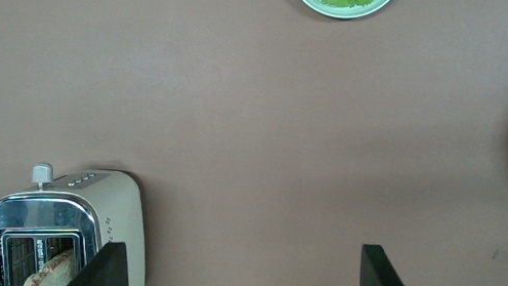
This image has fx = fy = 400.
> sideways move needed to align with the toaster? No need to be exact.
left 0.24 m
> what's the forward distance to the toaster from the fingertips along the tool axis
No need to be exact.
0.33 m
